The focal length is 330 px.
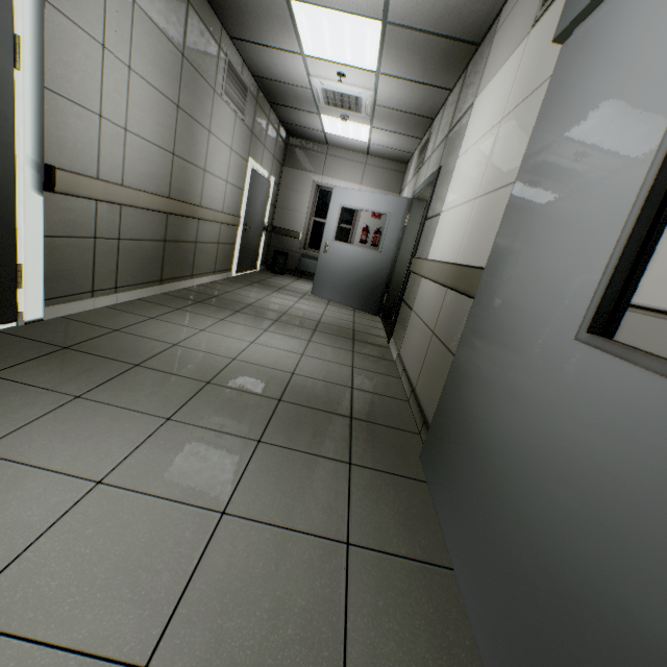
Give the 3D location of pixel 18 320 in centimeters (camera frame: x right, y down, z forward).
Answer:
(-228, -9, 241)

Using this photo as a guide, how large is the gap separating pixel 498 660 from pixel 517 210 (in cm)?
161

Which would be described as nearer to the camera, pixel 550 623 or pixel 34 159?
pixel 550 623

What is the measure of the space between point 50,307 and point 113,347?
73 cm

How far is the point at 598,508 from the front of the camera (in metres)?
0.74

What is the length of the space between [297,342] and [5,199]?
2.43 m

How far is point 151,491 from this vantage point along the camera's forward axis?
1.32 m

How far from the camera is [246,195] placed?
6.29 metres

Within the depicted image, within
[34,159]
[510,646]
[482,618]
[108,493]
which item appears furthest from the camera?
[34,159]

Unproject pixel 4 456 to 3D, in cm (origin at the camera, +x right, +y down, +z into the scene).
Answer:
(-130, 49, 132)

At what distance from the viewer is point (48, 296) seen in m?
2.63

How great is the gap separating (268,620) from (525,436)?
0.96m

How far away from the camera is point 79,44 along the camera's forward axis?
2.39 metres

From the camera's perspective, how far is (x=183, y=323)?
130 inches

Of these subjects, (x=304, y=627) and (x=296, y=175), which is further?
(x=296, y=175)

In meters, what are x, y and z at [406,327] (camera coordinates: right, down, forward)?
(0.79, -0.06, 3.60)

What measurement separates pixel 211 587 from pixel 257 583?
0.14 metres

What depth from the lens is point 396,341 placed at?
4016 mm

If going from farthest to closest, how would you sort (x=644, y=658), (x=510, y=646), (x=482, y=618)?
(x=482, y=618)
(x=510, y=646)
(x=644, y=658)

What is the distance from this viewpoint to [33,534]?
1.06m

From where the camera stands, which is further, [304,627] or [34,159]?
[34,159]

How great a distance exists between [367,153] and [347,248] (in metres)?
3.50

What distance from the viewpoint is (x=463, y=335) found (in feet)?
5.79
